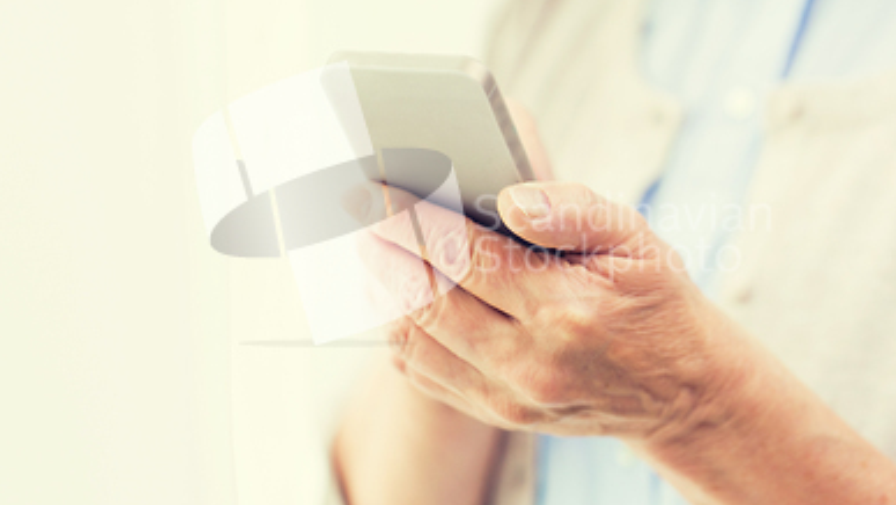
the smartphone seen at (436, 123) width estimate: 5.6cm.
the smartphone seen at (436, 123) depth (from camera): 46.2cm.
